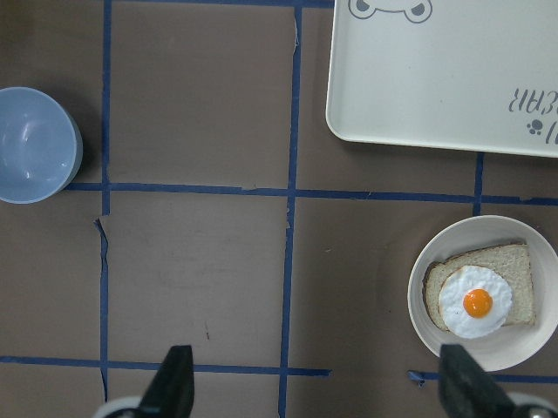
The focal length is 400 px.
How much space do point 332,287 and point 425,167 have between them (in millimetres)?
197

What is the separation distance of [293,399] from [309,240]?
0.215 metres

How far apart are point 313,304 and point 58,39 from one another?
0.470 m

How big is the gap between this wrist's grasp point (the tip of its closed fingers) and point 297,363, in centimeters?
40.5

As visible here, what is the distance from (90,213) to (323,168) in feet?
1.010

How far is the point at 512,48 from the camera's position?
50.8 centimetres

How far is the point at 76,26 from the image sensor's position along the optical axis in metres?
0.508

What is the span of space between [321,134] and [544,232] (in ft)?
1.041

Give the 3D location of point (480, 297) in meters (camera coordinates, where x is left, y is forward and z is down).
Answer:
(-0.245, 0.496, 0.107)

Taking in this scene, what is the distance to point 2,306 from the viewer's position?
1.747ft

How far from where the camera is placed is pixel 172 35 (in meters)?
0.508

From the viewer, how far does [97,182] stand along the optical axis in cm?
52.1

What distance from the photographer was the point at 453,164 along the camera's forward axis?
51.9 cm

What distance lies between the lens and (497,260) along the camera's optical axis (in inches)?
19.97

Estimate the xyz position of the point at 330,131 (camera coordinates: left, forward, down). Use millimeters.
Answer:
(-62, 516, -102)

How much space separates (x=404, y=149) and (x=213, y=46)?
0.905 feet

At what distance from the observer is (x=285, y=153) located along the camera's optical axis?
1.701 feet

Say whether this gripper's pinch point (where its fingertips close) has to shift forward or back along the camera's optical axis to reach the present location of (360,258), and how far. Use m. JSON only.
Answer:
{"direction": "forward", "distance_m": 0.367}

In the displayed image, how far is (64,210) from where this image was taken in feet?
1.718

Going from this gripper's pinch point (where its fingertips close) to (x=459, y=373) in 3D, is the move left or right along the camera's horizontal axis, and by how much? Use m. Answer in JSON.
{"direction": "right", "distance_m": 0.044}

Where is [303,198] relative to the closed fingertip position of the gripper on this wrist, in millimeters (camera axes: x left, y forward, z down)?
(-17, 362, -74)

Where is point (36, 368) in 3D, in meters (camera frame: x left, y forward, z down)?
(0.328, 0.539, 0.212)
